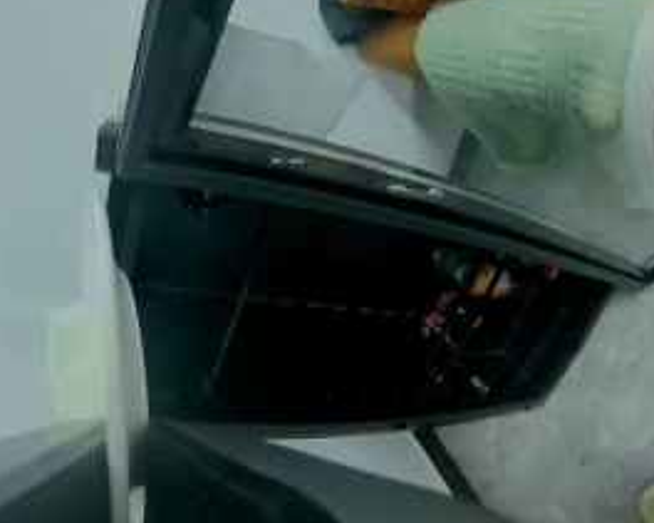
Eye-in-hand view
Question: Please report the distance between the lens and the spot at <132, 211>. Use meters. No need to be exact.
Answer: 0.29 m

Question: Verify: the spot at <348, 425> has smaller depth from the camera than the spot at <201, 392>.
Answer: no

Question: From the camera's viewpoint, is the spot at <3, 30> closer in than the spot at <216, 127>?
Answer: no

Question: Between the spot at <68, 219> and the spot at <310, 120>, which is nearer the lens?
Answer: the spot at <310, 120>

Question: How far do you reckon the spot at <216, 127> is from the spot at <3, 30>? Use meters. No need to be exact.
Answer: 0.63 m

